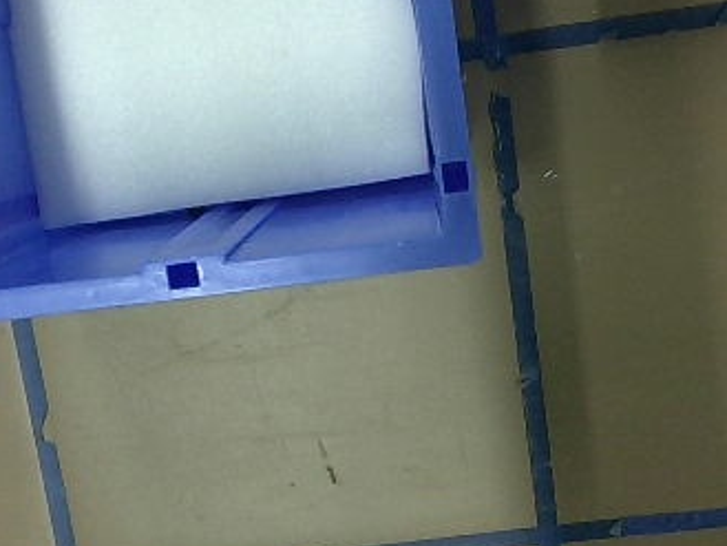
[request] From where this photo was taken, how far away is pixel <215, 308> (centimetres)?
[reply] approximately 49.3 cm
[request] By what amount is pixel <485, 202> deeper than pixel <398, 257> (centimetres)?
[reply] approximately 13.3 cm
[request] How far into the scene is pixel <297, 264>, counting from the camera (centimetres)?
[reply] approximately 34.3 cm
[request] How far away does pixel <412, 465> sit from the point where this was shot (centimetres)?
[reply] approximately 50.3 cm
[request] What distance separates pixel <78, 49> from the camera (centimetres)?
[reply] approximately 43.8 cm
[request] How distant is pixel <215, 308> from pixel <412, 465> (centimetres)?
[reply] approximately 12.3 cm
[request] Give me the range from the camera to pixel <328, 385>. (in centimetres)
[reply] approximately 49.8 cm
